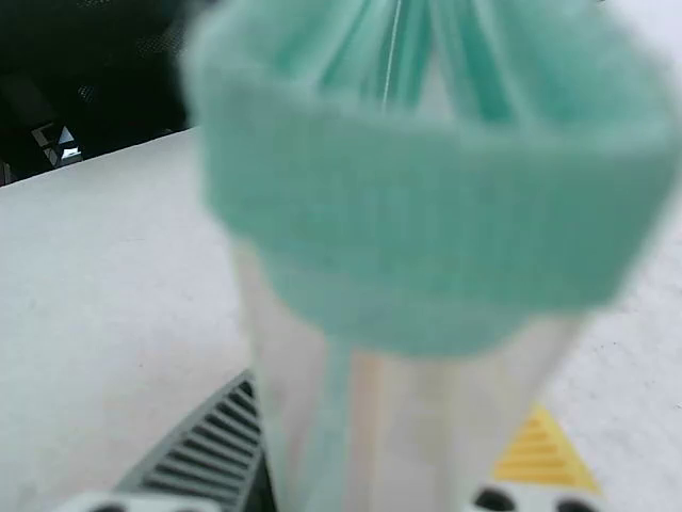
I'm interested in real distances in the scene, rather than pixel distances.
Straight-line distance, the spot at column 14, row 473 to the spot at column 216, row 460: 213 mm.
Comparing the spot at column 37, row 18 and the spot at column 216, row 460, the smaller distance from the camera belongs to the spot at column 216, row 460.
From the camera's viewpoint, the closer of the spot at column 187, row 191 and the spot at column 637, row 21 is the spot at column 187, row 191.
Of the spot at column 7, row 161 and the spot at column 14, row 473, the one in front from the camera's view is the spot at column 14, row 473.
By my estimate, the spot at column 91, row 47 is 492 mm from the camera.
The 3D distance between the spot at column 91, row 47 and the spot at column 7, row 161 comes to 961 mm.
